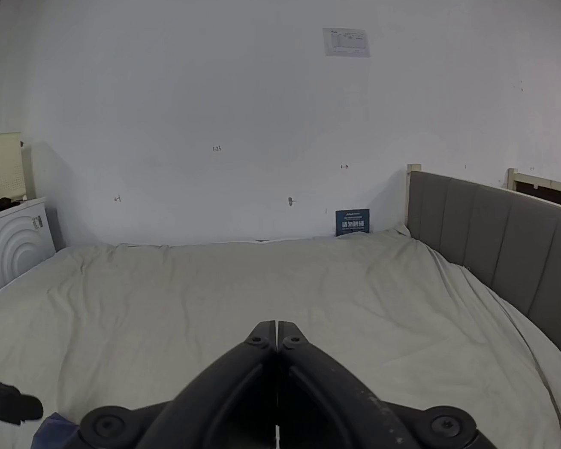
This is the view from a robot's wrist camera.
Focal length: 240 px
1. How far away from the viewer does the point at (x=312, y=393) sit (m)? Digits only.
0.062
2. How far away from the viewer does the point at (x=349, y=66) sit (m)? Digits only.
0.991
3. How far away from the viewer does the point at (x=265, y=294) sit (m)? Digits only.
0.703
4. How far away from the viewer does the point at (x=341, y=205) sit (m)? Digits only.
1.184
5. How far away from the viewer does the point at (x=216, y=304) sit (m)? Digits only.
0.660
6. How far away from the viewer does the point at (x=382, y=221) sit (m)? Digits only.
1.199
